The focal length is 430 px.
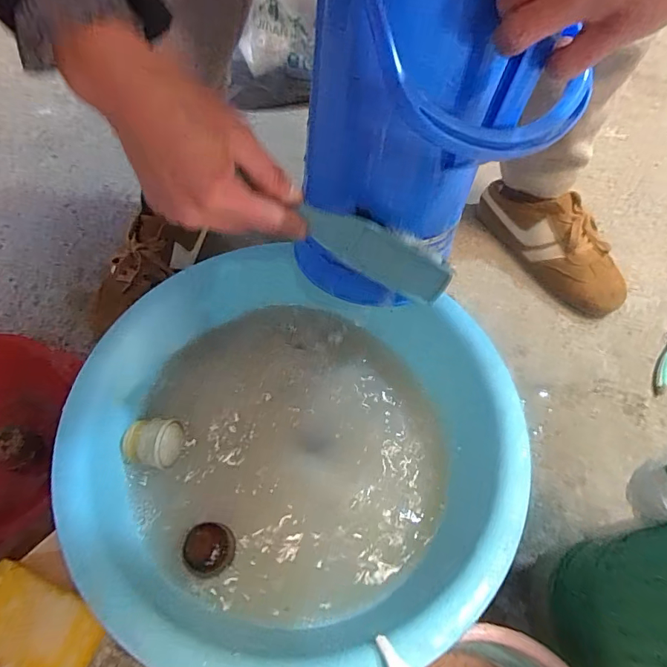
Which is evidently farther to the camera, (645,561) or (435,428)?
(435,428)

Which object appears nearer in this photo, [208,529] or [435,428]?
[208,529]

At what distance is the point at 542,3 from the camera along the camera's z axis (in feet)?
0.66

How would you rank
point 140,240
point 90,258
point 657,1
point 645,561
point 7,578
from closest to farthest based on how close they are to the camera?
point 657,1
point 645,561
point 7,578
point 140,240
point 90,258

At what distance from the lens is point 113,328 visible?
0.39 m

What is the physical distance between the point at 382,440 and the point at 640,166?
0.76 meters

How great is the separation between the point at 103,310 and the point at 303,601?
0.38 metres

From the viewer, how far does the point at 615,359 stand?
0.55 metres

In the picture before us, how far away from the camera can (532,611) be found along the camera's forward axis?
0.40 metres

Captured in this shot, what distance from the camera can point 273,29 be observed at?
71.9cm

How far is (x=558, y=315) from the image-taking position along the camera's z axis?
23.02 inches

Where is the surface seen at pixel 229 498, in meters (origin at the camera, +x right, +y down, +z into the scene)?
(-0.093, 0.148, 0.386)

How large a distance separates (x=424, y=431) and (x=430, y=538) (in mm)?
98

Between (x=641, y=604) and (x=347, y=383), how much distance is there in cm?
28.2

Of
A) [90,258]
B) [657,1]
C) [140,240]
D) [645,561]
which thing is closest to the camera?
[657,1]

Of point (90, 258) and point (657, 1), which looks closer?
point (657, 1)

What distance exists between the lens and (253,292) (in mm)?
451

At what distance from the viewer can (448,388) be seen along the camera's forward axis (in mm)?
428

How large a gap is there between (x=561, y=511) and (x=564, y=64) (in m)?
0.41

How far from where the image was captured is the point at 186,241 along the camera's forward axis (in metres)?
0.54

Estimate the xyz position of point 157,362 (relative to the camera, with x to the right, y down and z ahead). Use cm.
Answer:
(-17.0, 2.8, 41.3)

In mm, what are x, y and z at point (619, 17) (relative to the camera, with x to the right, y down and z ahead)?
(134, -149, 201)

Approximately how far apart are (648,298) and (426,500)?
1.554ft
